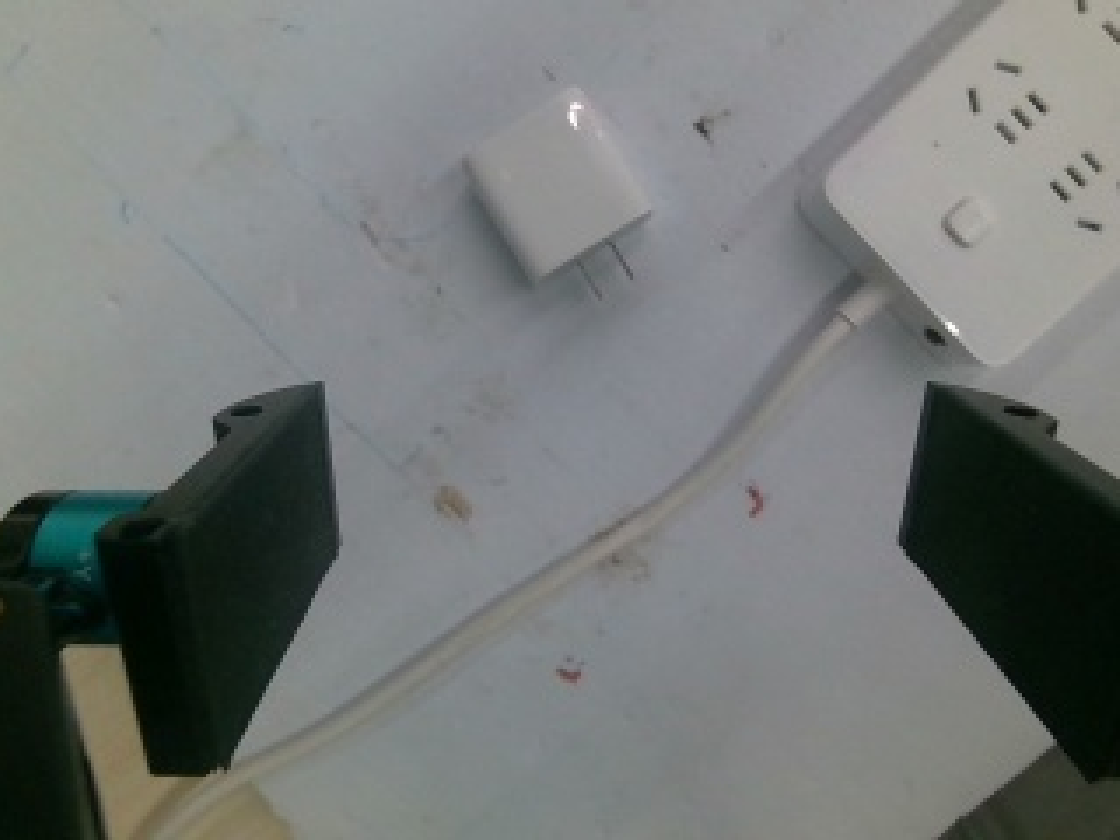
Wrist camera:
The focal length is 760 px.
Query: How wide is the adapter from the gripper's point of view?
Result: ~4.8cm.
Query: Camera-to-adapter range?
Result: ~24.8cm.
